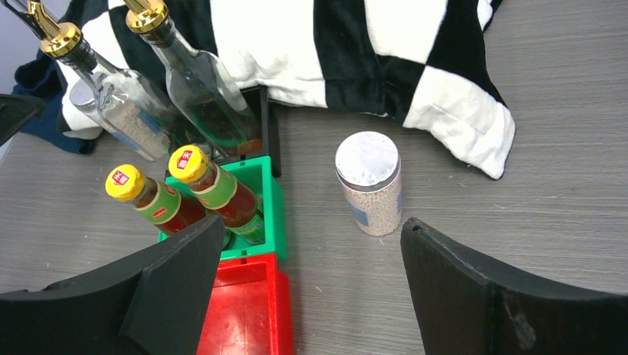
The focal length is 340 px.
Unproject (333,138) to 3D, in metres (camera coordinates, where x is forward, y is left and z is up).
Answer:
(0.496, -0.029, 0.056)

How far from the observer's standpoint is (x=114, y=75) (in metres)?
0.331

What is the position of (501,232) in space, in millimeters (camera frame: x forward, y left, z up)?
(386, -215, -64)

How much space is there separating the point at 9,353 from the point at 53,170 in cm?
69.9

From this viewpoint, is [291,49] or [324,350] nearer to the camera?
[324,350]

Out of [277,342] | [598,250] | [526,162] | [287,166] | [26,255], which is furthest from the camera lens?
[26,255]

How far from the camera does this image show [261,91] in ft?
1.518

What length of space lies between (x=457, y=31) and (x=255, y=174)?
27.7 centimetres

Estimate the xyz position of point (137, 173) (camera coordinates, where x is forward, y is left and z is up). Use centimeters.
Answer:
(30.2, 15.6, 0.4)

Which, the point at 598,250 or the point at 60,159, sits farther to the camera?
the point at 60,159

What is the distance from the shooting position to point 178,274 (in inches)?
4.08

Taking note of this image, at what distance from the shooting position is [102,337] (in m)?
0.067

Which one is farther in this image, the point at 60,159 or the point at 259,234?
the point at 60,159

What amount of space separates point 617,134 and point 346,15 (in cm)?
35.6

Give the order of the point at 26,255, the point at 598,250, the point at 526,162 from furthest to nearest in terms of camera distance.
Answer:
1. the point at 26,255
2. the point at 526,162
3. the point at 598,250

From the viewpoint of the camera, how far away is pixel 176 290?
0.102m

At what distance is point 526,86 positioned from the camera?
461mm

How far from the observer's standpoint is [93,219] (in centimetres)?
53.4

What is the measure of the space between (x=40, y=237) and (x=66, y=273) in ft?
0.314

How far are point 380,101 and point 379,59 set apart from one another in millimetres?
46

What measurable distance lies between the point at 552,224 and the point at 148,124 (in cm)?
46.2

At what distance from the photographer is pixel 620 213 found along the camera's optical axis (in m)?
0.367

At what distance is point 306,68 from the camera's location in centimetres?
40.8
